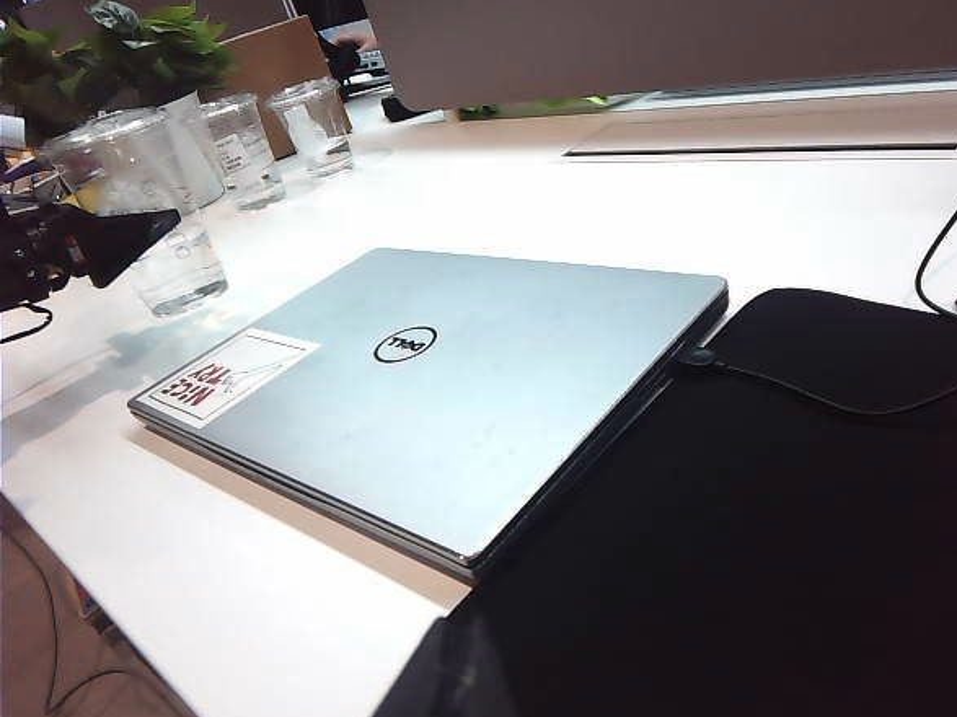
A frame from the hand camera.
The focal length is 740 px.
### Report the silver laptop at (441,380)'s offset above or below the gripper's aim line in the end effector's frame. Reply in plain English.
The TCP, moving up or down in the gripper frame to center on the silver laptop at (441,380), needs to go 13.8 cm down.

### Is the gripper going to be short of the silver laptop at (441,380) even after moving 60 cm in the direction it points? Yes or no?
No.

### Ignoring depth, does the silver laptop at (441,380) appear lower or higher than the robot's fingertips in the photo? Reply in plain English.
The silver laptop at (441,380) is higher in the photo.

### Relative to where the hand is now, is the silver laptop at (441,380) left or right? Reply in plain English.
In this image, the silver laptop at (441,380) sits on the gripper's left.

